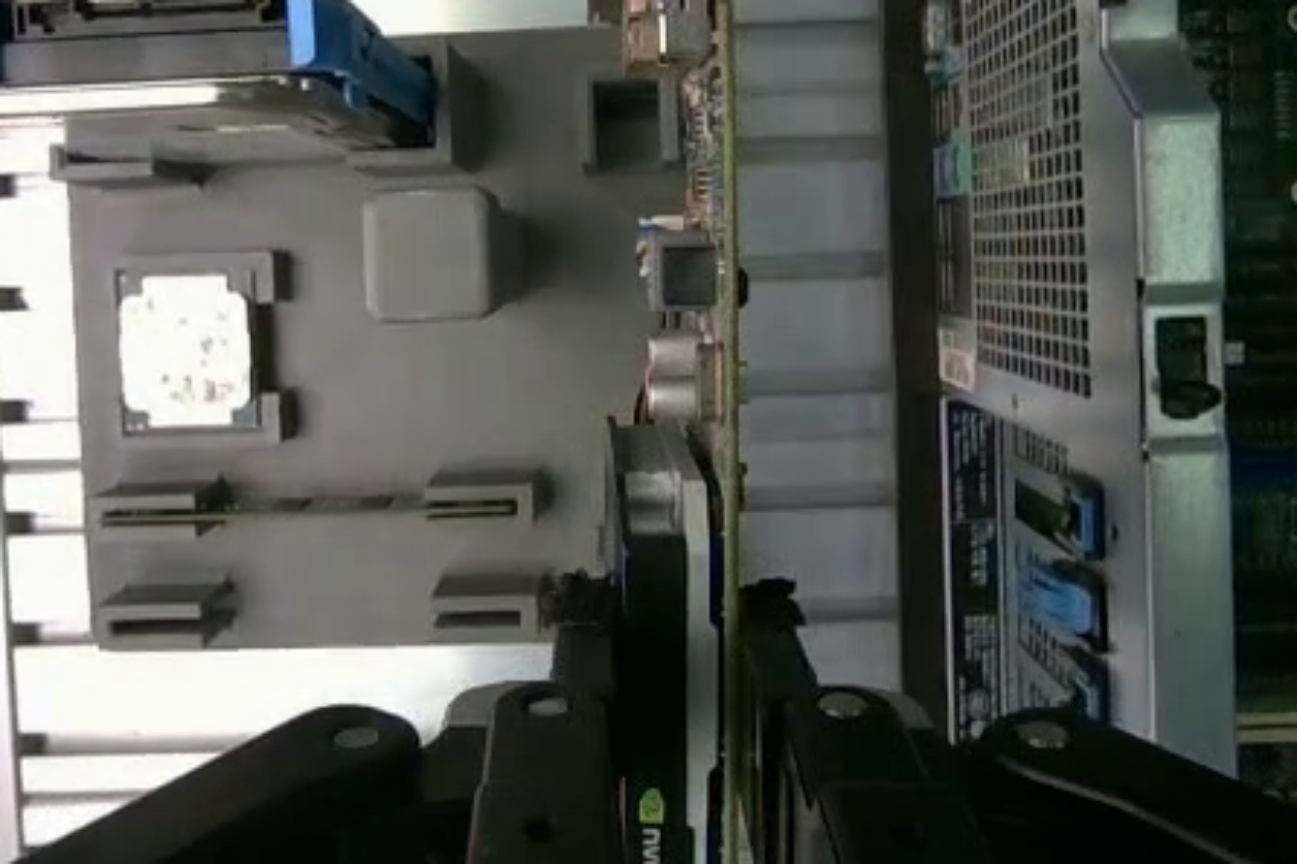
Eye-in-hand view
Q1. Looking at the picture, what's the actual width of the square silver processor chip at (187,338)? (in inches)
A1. 1.7 in

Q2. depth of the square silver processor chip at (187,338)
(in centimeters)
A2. 37.9 cm

